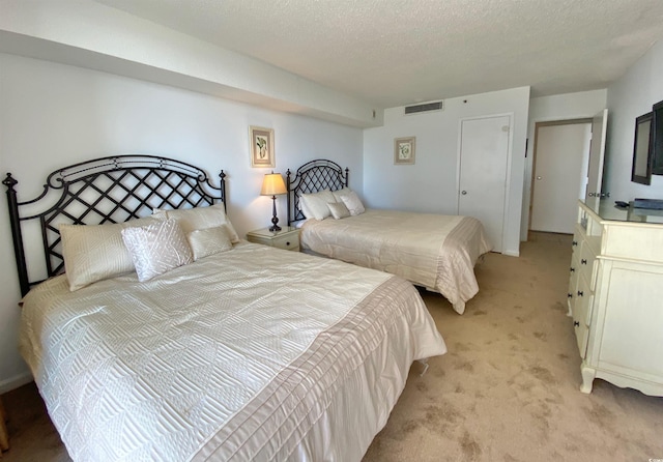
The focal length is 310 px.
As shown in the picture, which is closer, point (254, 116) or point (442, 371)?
point (442, 371)

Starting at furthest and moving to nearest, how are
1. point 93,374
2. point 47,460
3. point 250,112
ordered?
point 250,112 → point 47,460 → point 93,374

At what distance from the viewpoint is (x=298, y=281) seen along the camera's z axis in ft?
6.08

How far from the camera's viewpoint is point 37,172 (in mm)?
1988

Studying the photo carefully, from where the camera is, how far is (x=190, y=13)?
6.73ft

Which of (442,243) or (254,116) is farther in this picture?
(254,116)

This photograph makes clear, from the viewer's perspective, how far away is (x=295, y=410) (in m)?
0.97

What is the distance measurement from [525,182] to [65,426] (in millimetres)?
6016

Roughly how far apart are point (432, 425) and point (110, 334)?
1629 millimetres

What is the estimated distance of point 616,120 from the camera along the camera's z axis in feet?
11.9

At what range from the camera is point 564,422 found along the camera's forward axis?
1.64 metres

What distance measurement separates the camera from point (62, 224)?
1992mm

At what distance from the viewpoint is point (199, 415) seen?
0.87 meters

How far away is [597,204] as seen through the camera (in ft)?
7.82

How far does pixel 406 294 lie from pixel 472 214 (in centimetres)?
356

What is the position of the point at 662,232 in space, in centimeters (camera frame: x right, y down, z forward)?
(169, 1, 156)

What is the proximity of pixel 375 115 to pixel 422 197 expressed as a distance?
156cm

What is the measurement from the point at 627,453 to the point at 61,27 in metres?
3.71

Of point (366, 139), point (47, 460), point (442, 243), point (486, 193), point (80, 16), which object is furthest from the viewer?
point (366, 139)

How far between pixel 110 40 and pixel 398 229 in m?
2.83

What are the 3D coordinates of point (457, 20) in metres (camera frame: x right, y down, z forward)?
(0.90, -1.51, 2.20)

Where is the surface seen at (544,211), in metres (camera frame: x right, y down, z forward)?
(4.11, -0.37, 5.92)

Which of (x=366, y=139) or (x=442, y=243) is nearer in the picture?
(x=442, y=243)
